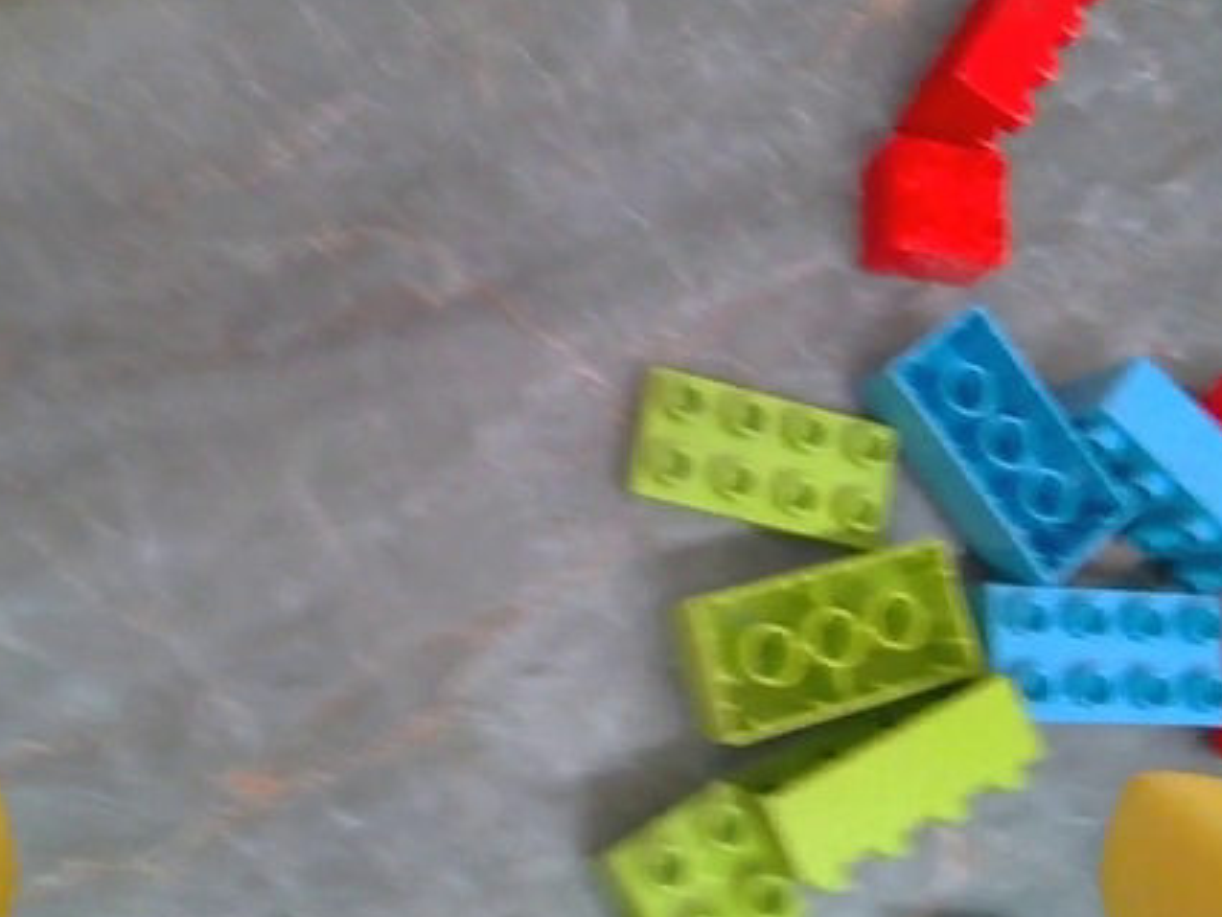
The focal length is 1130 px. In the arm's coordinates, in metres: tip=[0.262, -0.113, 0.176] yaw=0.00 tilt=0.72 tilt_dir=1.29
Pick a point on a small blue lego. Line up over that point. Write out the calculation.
Small blue lego: pixel (990, 444)
Going straight down, the gripper lands at: (389, 733)
Offset right in the image ≈ 0.147 m
Offset up in the image ≈ 0.067 m
Image right, in the arm's axes = (cos(yaw), sin(yaw)) = (cos(0.00), sin(0.00)) = (1.000, 0.000)
Image up, in the arm's axes = (-sin(yaw), cos(yaw)) = (0.000, 1.000)
Move = offset right × image right + offset up × image up = 0.147 × (1.000, 0.000) + 0.067 × (0.000, 1.000) = (0.147, 0.067) m
Target = tip + move = (0.262, -0.113) + (0.147, 0.067) = (0.409, -0.046) m
Length of the move = √(0.147² + 0.067²) = 0.162 m
Lined up to begin with (within 0.02 m)? 0.162 ≥ 0.02, so no
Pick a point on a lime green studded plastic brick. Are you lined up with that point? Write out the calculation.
Lime green studded plastic brick: pixel (754, 458)
Going straight down, the gripper lands at: (389, 733)
Offset right in the image ≈ 0.086 m
Offset up in the image ≈ 0.063 m
Image right, in the arm's axes = (cos(yaw), sin(yaw)) = (cos(0.00), sin(0.00)) = (1.000, 0.000)
Image up, in the arm's axes = (-sin(yaw), cos(yaw)) = (0.000, 1.000)
Move = offset right × image right + offset up × image up = 0.086 × (1.000, 0.000) + 0.063 × (0.000, 1.000) = (0.086, 0.063) m
Target = tip + move = (0.262, -0.113) + (0.086, 0.063) = (0.348, -0.050) m
Length of the move = √(0.086² + 0.063²) = 0.107 m
Lined up (within 0.02 m)? 0.107 ≥ 0.02, so no
